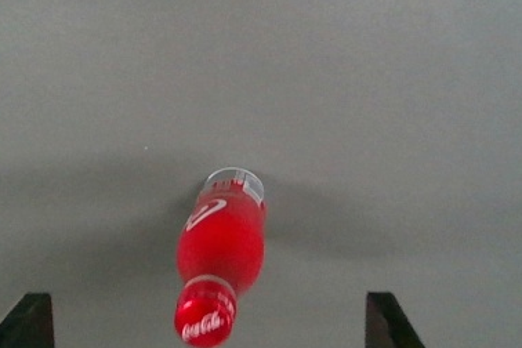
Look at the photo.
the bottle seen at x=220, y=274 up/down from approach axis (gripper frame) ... 4 cm down
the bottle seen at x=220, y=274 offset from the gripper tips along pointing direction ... 12 cm
